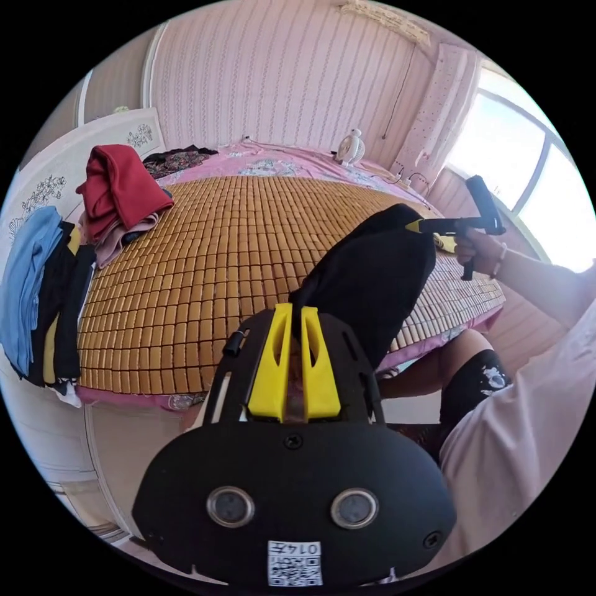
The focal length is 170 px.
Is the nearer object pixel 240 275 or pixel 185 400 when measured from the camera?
pixel 185 400

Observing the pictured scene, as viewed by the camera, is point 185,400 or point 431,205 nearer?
point 185,400

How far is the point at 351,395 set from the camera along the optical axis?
0.065 metres

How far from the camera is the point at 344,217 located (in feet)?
1.941

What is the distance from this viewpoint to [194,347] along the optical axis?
265 millimetres

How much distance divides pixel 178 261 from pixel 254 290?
0.211 m

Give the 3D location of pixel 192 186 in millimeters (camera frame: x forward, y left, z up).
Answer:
(586, 481, 524)

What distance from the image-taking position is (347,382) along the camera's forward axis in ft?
0.232

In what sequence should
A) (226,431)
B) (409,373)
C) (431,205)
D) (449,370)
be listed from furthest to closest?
(431,205), (409,373), (449,370), (226,431)

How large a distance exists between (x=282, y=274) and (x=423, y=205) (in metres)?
1.314

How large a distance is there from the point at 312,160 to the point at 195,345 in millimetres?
1373

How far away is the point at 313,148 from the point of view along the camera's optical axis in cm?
136.4

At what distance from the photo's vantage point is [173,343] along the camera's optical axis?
0.859 ft

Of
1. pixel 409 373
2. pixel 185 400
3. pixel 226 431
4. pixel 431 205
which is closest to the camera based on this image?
pixel 226 431

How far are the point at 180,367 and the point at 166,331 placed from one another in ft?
0.251

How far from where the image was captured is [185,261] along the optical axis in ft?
1.176

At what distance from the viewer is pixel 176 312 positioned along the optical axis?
0.958 feet

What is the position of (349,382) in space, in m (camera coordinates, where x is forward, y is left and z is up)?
(0.071, -0.021, -0.034)

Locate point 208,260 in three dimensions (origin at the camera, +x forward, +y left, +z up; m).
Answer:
(0.367, 0.213, 0.103)

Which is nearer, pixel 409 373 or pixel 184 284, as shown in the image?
pixel 184 284

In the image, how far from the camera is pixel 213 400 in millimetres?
61

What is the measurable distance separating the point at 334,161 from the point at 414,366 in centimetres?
151.1

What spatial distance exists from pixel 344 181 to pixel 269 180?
465mm
